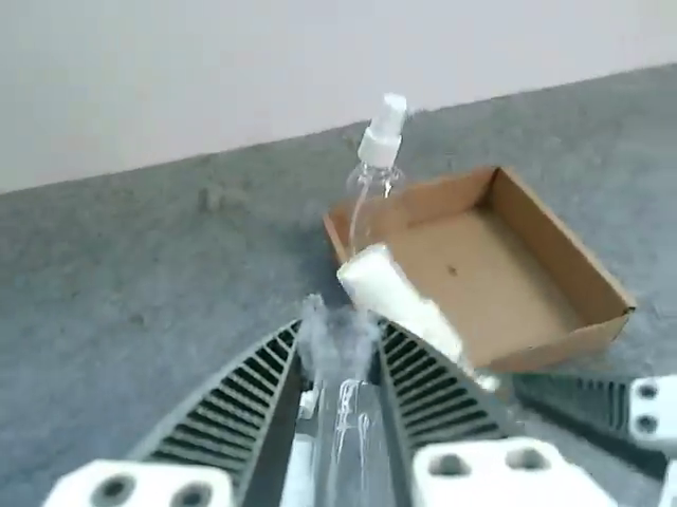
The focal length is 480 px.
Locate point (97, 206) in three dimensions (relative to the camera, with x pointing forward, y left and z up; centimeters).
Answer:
(44.3, 22.1, 4.2)

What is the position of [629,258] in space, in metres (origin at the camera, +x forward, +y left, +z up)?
(0.359, -0.219, -0.005)

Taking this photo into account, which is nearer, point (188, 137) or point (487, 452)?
point (487, 452)

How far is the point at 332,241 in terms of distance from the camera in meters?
0.34

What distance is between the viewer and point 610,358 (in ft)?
1.00

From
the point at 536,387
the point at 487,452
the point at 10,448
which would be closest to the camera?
the point at 487,452

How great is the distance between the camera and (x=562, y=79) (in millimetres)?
532

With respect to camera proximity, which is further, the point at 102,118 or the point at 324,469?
the point at 102,118

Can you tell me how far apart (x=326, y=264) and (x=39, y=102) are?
290 millimetres

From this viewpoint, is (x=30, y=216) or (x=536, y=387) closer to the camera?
(x=536, y=387)

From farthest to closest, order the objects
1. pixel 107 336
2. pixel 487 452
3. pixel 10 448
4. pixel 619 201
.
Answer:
pixel 619 201, pixel 107 336, pixel 10 448, pixel 487 452

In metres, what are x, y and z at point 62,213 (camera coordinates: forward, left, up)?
(0.440, 0.251, 0.035)

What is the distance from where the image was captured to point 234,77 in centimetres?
44.3

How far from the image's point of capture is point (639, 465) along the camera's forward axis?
0.450ft

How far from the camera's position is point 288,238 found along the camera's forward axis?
0.40 m

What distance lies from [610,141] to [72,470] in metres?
0.51

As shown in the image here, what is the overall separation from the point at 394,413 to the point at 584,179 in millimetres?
400

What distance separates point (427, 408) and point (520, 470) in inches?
0.84

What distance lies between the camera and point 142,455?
0.272 ft

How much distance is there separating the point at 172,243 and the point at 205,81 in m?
0.15

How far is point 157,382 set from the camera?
0.32 meters

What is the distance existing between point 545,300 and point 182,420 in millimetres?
302

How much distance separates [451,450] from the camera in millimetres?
79
